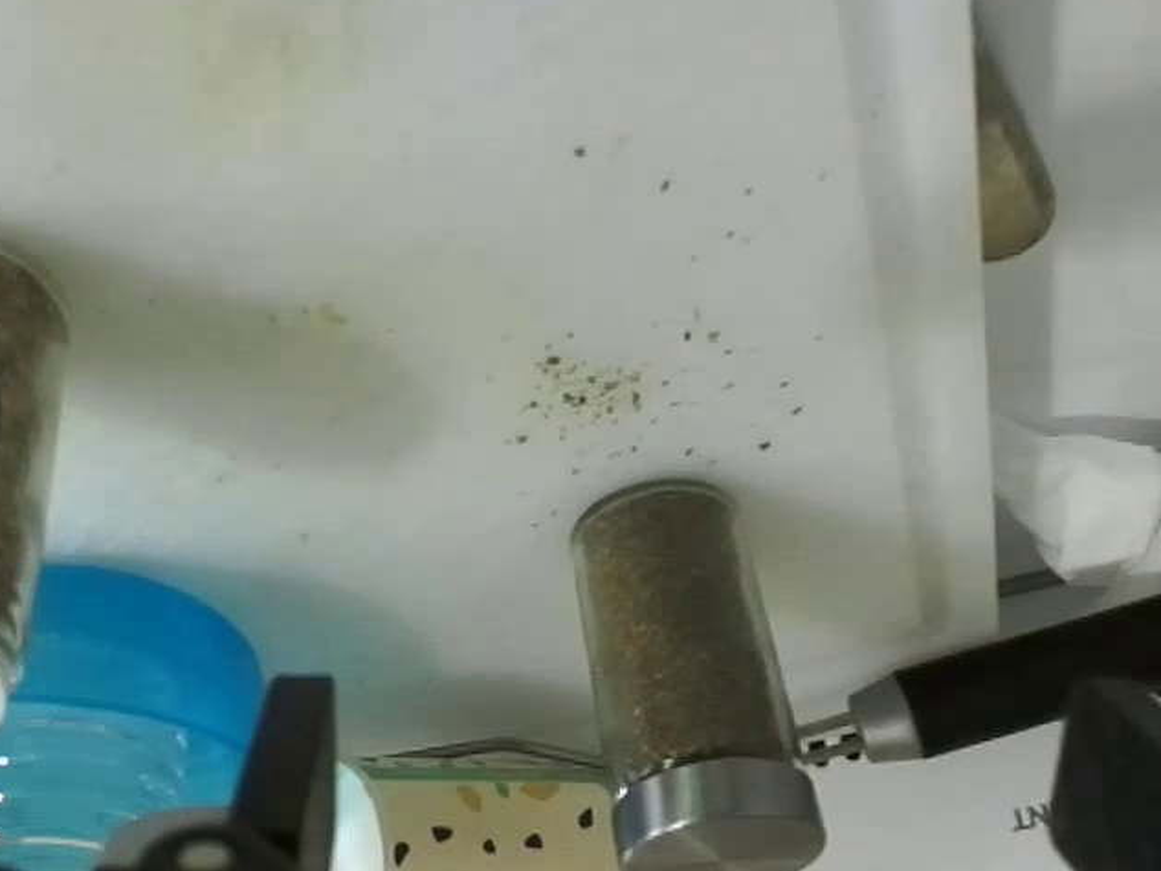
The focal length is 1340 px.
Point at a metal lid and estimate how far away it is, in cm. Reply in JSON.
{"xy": [716, 822], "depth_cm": 27.6}
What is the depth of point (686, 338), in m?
0.284
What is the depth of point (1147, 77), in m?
0.293
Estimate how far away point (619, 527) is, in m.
0.320
